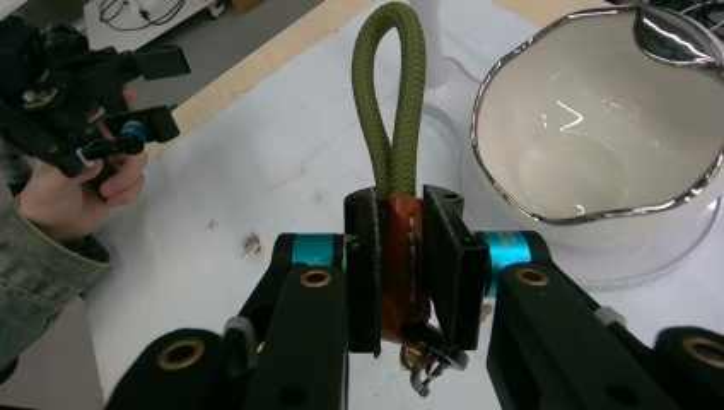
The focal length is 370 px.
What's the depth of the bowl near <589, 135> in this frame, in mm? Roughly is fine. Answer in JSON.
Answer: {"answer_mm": 259}
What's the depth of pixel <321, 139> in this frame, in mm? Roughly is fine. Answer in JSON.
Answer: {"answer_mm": 364}
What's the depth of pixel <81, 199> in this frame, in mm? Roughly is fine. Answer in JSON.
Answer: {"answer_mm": 301}
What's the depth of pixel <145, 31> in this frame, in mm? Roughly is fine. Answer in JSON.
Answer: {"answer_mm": 1614}
